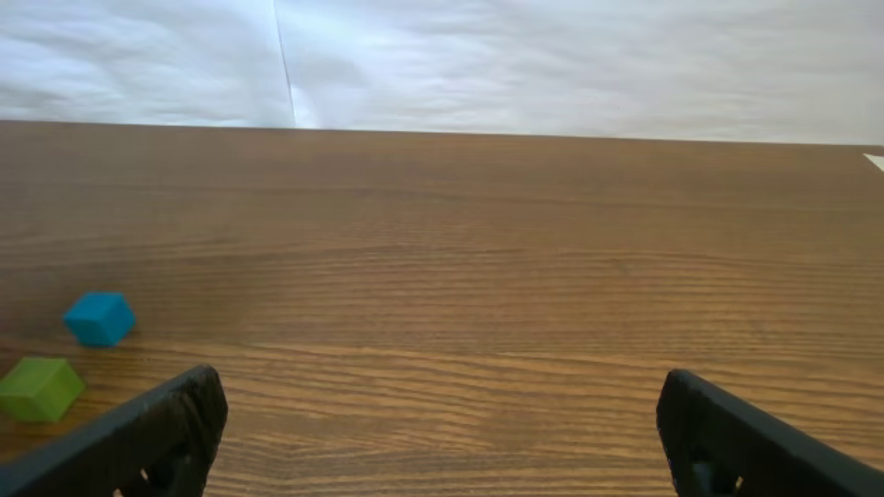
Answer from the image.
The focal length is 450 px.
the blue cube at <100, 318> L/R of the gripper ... Left
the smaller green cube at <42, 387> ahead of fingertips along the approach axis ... 113 millimeters
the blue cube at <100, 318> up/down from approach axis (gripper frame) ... Down by 108 millimeters
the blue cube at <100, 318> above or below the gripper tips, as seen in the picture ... Above
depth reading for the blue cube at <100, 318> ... 302 millimeters
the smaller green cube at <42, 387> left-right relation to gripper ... Left
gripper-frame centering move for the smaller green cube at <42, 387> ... Left by 231 millimeters, then down by 116 millimeters
